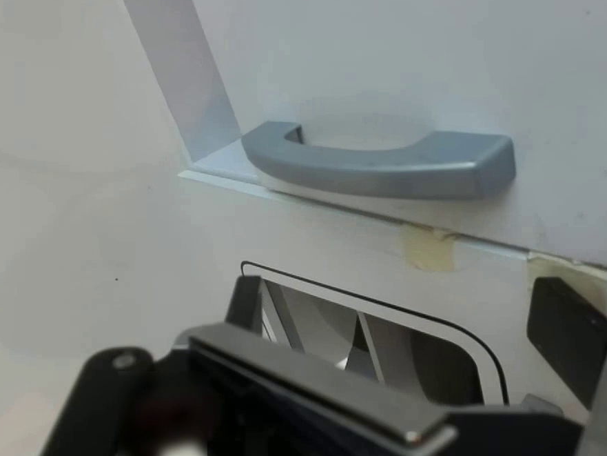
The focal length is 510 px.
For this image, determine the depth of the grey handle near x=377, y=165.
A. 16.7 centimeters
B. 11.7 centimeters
A. 16.7 centimeters
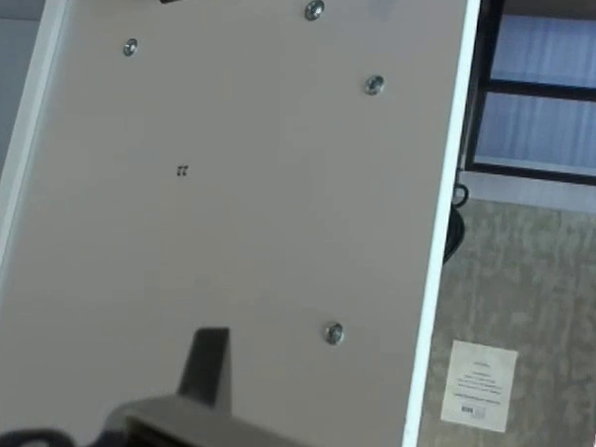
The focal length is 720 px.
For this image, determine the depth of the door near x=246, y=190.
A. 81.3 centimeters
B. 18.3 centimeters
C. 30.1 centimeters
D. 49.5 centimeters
C. 30.1 centimeters
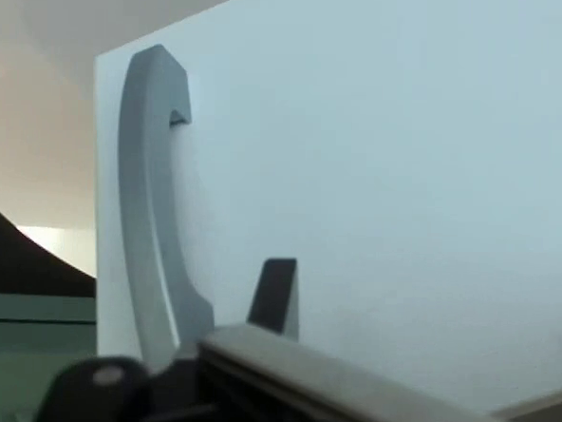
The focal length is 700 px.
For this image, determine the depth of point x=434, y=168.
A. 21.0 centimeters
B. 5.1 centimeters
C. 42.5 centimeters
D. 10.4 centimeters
A. 21.0 centimeters
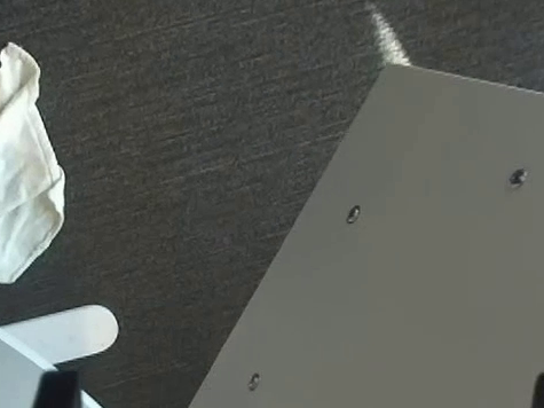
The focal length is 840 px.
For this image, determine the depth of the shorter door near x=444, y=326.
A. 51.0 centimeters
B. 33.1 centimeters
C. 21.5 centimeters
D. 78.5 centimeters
B. 33.1 centimeters
